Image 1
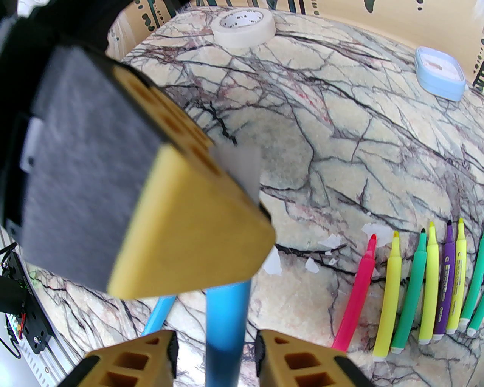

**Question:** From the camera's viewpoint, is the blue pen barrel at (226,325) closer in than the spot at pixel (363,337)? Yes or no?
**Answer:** Yes

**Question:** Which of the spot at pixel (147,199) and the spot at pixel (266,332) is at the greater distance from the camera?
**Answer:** The spot at pixel (266,332)

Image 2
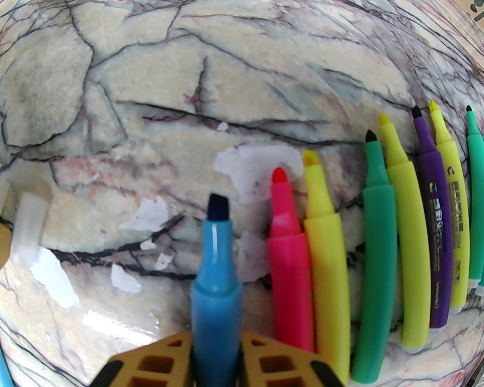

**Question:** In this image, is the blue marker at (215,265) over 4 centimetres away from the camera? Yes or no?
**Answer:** Yes

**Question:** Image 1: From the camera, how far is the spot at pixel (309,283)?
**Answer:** About 20.9 centimetres

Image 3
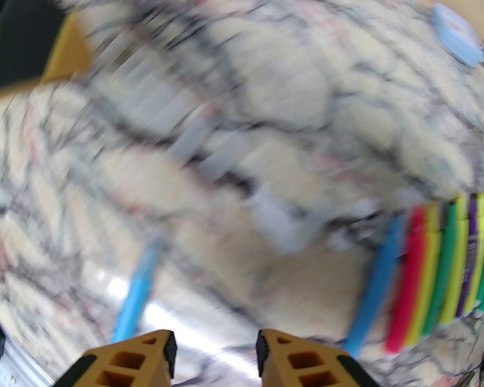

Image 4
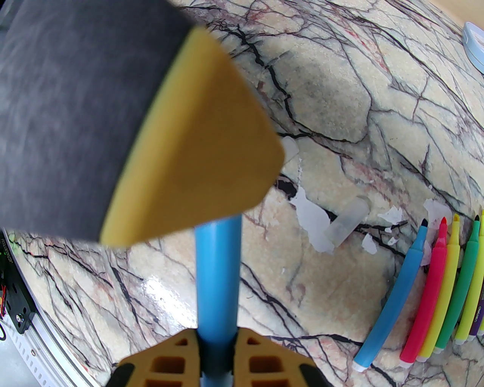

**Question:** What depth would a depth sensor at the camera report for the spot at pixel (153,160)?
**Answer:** About 3.4 centimetres

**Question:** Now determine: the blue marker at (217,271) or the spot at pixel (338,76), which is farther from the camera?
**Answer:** The spot at pixel (338,76)

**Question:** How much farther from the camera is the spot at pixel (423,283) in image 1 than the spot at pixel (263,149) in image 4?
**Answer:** 12.1 centimetres

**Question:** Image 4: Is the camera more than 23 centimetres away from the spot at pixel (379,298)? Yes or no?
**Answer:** No

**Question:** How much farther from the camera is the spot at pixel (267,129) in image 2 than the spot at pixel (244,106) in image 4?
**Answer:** 6.6 centimetres

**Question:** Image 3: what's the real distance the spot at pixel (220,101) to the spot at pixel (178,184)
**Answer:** About 6.8 centimetres

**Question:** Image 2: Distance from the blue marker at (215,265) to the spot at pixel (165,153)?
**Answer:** About 5.6 centimetres

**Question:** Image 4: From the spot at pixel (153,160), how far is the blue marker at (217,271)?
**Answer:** About 5.1 centimetres

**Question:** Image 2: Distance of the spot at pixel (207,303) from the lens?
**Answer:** About 6.5 centimetres

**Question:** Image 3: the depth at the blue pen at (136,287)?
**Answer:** About 15.2 centimetres

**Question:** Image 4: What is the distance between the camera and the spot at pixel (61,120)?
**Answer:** About 2.9 centimetres

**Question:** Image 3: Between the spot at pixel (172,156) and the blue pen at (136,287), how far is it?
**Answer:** About 9.3 centimetres

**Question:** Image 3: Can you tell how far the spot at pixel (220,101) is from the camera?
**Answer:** About 17.8 centimetres

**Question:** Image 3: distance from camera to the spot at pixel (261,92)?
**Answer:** About 17.6 centimetres

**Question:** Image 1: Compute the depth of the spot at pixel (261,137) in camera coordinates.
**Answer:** About 29.0 centimetres

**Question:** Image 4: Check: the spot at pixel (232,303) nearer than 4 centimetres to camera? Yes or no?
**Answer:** No

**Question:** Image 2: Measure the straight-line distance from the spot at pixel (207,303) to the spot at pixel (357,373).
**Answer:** About 8.6 centimetres

